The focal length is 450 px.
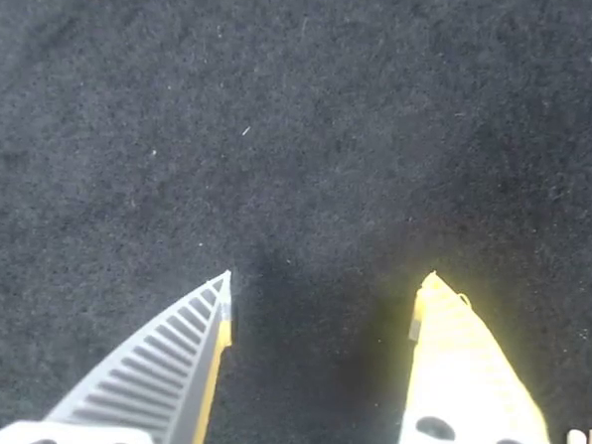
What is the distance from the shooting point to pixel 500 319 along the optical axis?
0.476ft

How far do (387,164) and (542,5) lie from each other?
59mm

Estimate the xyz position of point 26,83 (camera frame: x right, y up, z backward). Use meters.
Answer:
(-0.071, 0.036, -0.117)

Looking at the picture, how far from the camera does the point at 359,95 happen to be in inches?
4.93

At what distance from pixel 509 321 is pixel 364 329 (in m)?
0.046

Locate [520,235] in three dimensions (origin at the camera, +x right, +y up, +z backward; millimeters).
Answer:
(68, -4, -139)

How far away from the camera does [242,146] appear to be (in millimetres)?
126

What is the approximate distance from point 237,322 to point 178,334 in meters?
0.037

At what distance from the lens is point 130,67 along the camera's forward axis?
11.9 cm

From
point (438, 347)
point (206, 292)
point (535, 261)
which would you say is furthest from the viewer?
point (535, 261)

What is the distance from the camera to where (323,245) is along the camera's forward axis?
13.4cm

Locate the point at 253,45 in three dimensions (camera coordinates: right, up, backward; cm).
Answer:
(-1.1, 4.7, -12.0)

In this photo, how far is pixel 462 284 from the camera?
141 millimetres

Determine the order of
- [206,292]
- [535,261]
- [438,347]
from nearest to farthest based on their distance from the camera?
[438,347], [206,292], [535,261]

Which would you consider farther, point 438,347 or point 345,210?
point 345,210

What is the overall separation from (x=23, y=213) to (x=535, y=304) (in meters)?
0.155

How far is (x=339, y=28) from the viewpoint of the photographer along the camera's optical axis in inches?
4.75

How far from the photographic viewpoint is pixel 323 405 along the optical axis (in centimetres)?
14.6

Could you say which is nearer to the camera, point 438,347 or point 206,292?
point 438,347

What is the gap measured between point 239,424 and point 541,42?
14.4cm

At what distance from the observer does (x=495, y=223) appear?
0.138m

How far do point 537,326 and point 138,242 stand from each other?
0.126 meters
